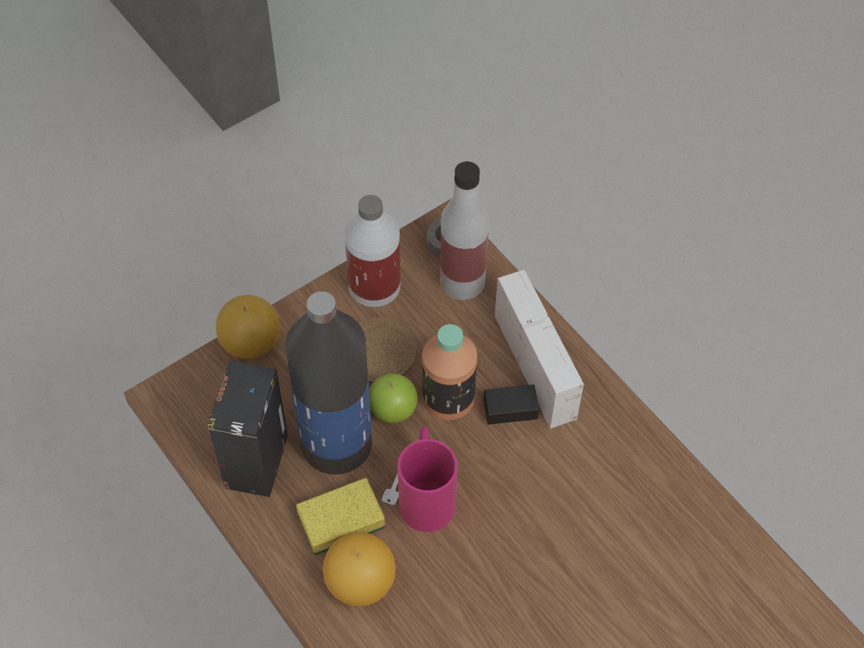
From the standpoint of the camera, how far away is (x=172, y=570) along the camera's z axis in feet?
8.010

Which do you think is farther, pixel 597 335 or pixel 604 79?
pixel 604 79

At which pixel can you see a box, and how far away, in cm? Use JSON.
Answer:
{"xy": [248, 428], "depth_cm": 154.5}

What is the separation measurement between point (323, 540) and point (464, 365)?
262 mm

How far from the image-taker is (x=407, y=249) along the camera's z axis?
1.877 metres

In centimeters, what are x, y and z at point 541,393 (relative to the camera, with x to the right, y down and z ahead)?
(13.5, 8.6, 172.0)

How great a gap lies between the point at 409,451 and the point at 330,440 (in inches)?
3.73

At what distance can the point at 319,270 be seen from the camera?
278.9 cm

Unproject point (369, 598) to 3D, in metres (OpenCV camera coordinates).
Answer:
(-0.070, 0.308, 1.561)

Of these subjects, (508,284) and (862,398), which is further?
(862,398)

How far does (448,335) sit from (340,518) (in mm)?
248

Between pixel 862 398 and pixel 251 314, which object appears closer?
pixel 251 314

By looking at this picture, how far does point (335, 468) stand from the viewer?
1681mm

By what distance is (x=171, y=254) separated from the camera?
2808 mm

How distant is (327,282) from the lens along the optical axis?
1847mm

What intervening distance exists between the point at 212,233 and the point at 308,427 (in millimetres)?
1299

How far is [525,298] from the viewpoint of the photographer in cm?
172.8

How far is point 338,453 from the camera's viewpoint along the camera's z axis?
5.409 ft
